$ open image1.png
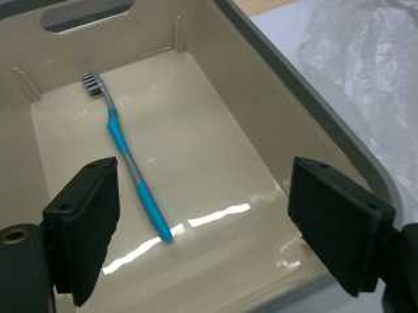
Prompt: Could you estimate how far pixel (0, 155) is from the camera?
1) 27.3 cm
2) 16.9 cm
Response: 2) 16.9 cm

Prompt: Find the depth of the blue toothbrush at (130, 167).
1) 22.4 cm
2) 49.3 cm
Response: 1) 22.4 cm

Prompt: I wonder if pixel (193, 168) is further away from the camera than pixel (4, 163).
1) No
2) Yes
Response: 2) Yes

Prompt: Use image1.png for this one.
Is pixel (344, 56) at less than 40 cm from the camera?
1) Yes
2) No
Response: 1) Yes

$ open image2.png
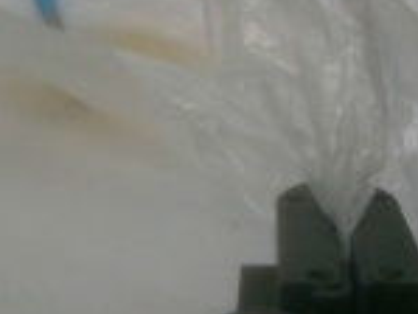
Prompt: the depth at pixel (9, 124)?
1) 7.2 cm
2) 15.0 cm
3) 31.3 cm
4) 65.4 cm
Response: 3) 31.3 cm

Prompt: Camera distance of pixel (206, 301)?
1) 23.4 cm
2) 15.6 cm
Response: 1) 23.4 cm

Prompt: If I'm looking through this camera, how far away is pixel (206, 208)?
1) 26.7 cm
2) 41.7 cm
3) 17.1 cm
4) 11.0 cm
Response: 1) 26.7 cm

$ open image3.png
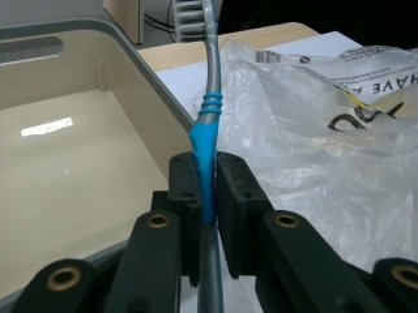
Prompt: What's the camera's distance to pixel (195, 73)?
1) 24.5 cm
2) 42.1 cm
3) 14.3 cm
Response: 2) 42.1 cm

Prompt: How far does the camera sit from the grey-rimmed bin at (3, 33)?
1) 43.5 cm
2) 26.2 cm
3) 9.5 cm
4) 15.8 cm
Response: 2) 26.2 cm

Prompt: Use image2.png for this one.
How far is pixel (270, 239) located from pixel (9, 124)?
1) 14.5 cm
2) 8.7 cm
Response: 1) 14.5 cm

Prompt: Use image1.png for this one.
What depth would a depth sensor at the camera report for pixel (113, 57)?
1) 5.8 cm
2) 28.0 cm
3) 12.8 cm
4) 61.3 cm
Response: 2) 28.0 cm

